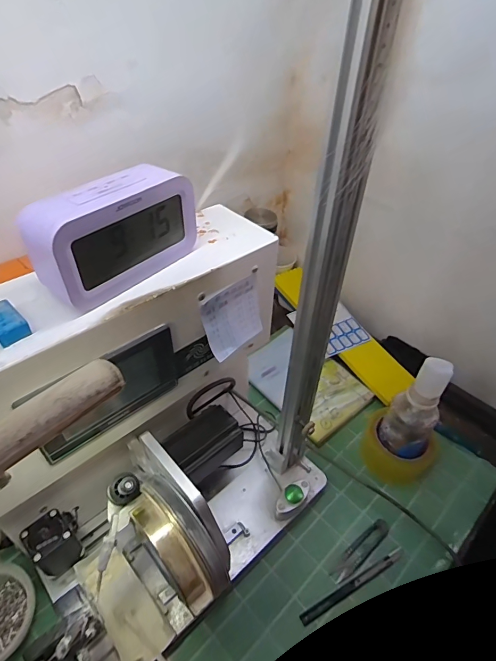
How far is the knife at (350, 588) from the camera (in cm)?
48.6
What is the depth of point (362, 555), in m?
0.512
